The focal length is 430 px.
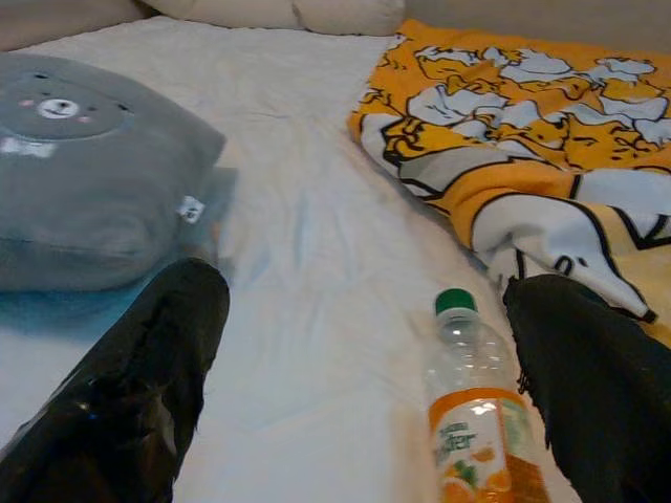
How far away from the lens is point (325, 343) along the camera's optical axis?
312 millimetres

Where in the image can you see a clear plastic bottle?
[477, 430]

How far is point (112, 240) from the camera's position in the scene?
24.3 centimetres

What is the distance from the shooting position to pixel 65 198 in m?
0.25

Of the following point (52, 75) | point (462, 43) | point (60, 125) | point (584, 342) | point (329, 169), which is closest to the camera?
point (584, 342)

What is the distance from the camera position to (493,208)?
0.34m

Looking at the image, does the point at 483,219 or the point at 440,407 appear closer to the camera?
the point at 440,407

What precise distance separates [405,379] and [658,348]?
9.16 inches

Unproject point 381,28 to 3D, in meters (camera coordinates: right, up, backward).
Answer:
(0.125, 0.543, -1.049)

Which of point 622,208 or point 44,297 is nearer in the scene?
point 622,208

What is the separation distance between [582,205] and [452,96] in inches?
17.56

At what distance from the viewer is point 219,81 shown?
2.493ft

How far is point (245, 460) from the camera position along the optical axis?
24.9 centimetres

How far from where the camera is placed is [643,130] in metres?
0.60

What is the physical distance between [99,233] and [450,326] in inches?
8.87

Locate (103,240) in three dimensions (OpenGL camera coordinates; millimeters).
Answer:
(-128, 5, -243)

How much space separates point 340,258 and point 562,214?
0.594ft

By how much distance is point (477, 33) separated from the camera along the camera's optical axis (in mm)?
1016
